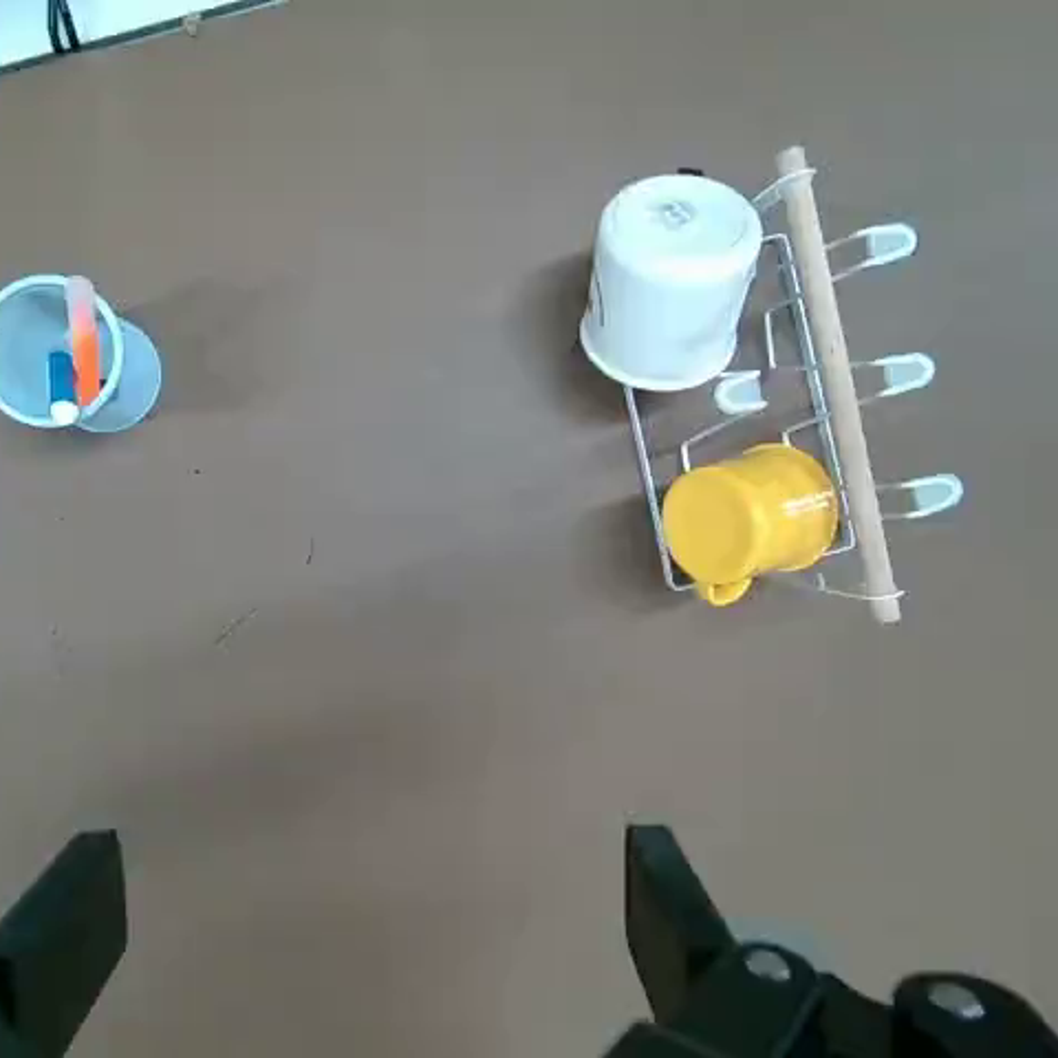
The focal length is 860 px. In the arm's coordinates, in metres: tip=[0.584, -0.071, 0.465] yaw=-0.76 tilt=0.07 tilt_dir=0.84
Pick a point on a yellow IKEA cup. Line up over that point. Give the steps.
Yellow IKEA cup: pixel (746, 516)
Where the gripper would land: (420, 582)
Error right in the image: about 0.172 m
Error up in the image: about 0.050 m
Image right, in the arm's axes = (cos(yaw), sin(yaw)) = (cos(-0.76), sin(-0.76)) = (0.725, -0.689)
Image up, in the arm's axes = (-sin(yaw), cos(yaw)) = (0.689, 0.725)
Move = error right * image right + error up * image up = 0.172 * (0.725, -0.689) + 0.050 * (0.689, 0.725) = (0.159, -0.082) m
Target = tip + move = (0.584, -0.071) + (0.159, -0.082) = (0.743, -0.153) m
Length of the move = sqrt(0.159^2 + (-0.082)^2) = 0.179 m
Lined up before the move (within 0.02 m)? 0.179 >= 0.02, so no
